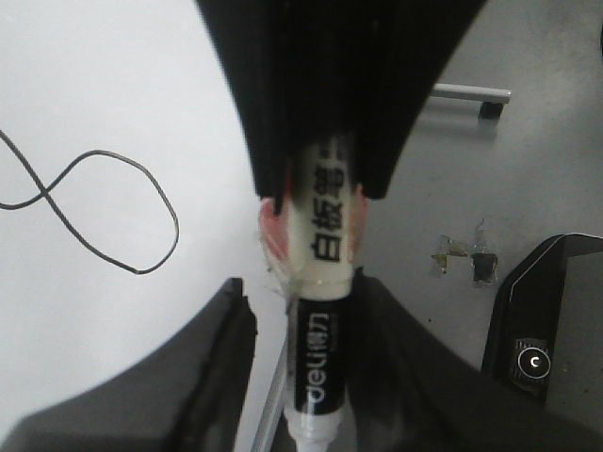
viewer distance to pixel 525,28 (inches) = 51.9
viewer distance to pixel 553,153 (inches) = 45.9
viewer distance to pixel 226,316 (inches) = 3.7
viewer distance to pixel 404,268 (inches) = 45.0
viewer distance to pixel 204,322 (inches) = 3.6
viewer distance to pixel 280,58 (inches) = 3.0
